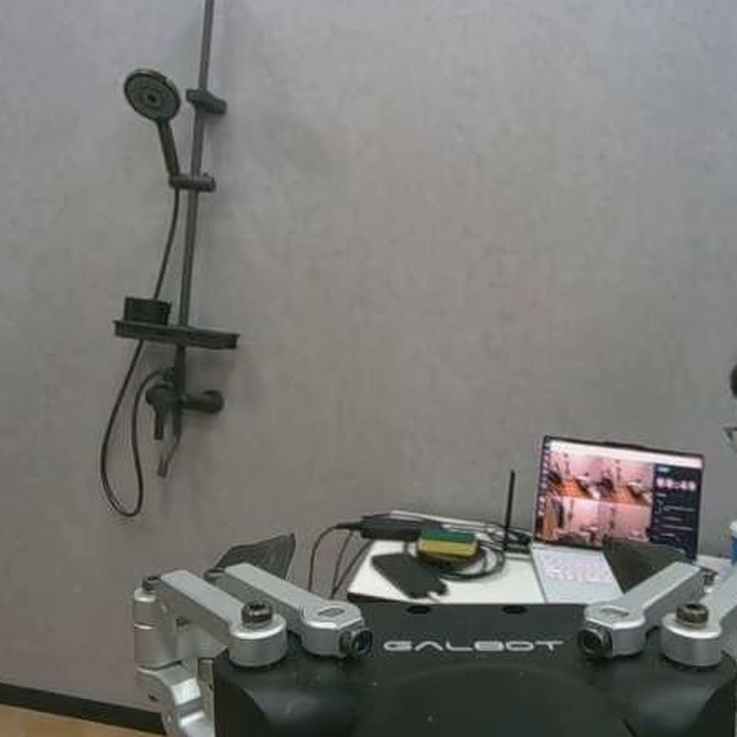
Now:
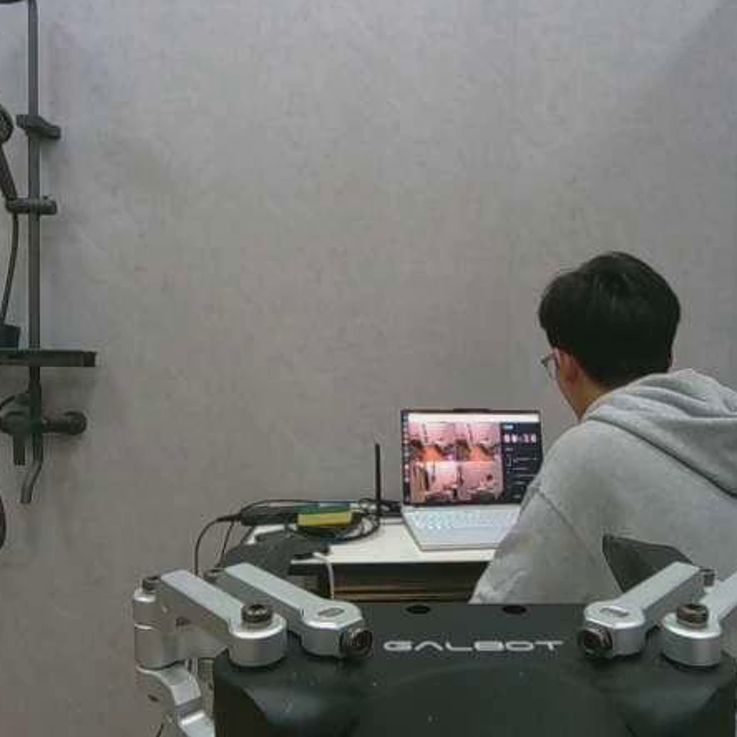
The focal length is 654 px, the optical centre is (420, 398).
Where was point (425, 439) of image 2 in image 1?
[566, 472]
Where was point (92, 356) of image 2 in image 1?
[233, 338]
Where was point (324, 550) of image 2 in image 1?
[441, 589]
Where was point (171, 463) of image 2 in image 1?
[300, 454]
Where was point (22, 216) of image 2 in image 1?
[183, 192]
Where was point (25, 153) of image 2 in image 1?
[191, 128]
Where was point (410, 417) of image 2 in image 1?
[553, 445]
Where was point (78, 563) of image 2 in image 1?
[205, 538]
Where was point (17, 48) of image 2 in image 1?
[194, 20]
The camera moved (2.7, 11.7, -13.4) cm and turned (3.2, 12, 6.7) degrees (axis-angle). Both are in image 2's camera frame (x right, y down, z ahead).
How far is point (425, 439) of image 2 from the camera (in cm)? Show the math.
Same point in image 1: (566, 472)
Lens distortion: small
Without the rotation = (566, 472) rotated by (-3.2, -12, -6.7) degrees = (437, 498)
Disparity in y = 498 - 439 = 59 px
Pixels from centre = 498 - 398 = 100 px
Depth = (focal length * move down - pixels from centre * move ahead) / disparity = (654 * 11.7 - 100 * (-13.4)) / 59 = (7651.8 - (-1340)) / 59 = 8991.8 / 59 = 152.4 cm
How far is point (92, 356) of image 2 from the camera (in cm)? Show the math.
Same point in image 1: (233, 338)
Lens distortion: small
Without the rotation = (233, 338) rotated by (-3.2, -12, -6.7) degrees = (70, 404)
Disparity in y = 404 - 356 = 48 px
Pixels from centre = 404 - 398 = 6 px
Depth = (focal length * move down - pixels from centre * move ahead) / disparity = (654 * 11.7 - 6 * (-13.4)) / 48 = (7651.8 - (-80.4)) / 48 = 7732.2 / 48 = 161.1 cm
